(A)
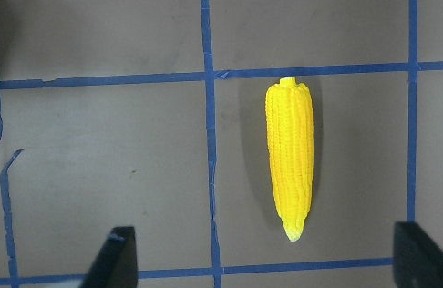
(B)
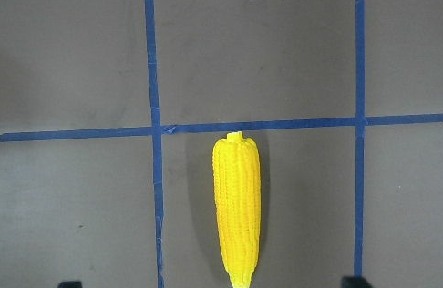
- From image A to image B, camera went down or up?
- up
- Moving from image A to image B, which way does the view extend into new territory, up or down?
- up
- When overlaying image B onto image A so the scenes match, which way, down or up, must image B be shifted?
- up
